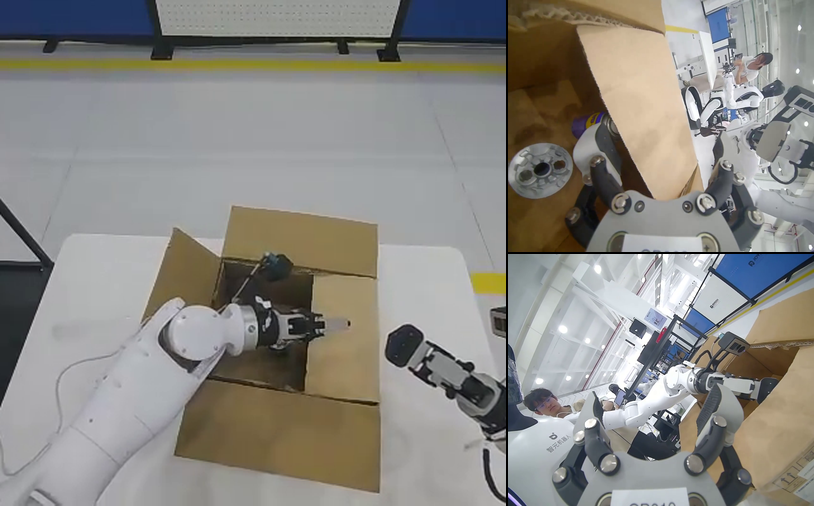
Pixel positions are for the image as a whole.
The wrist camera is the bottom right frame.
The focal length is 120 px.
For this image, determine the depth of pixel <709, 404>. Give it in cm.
approximately 9.4 centimeters

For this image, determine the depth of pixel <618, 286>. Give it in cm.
approximately 375.6 centimeters

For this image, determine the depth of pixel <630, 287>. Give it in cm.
approximately 451.4 centimeters

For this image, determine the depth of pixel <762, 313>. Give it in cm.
approximately 31.8 centimeters

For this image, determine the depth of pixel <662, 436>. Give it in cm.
approximately 159.1 centimeters

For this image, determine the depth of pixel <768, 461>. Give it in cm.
approximately 14.9 centimeters

